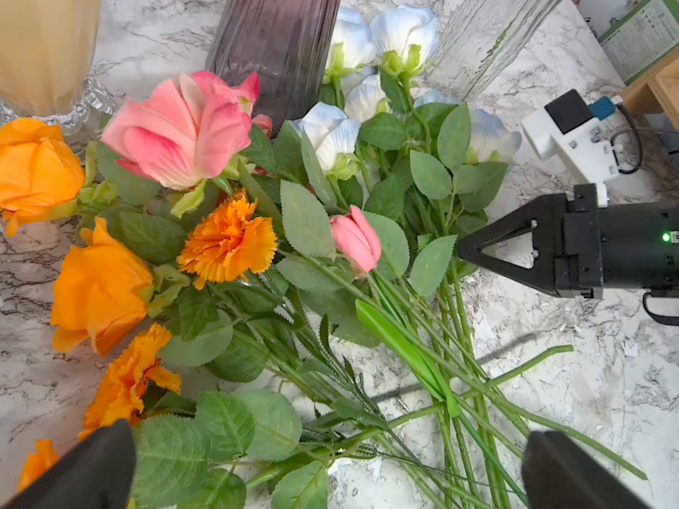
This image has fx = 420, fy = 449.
[INFO] TCP lateral offset to the pink tulip seen at x=176, y=137: 8 cm left.
[INFO] the orange rose seen at x=25, y=176 fingertip range: 26 cm.
[INFO] camera depth of the orange marigold seen at x=231, y=242: 25 cm.
[INFO] the pink tulip seen at x=176, y=137 observed depth: 23 cm.
[INFO] side offset from the jaws to the orange marigold seen at x=231, y=242: 6 cm left.
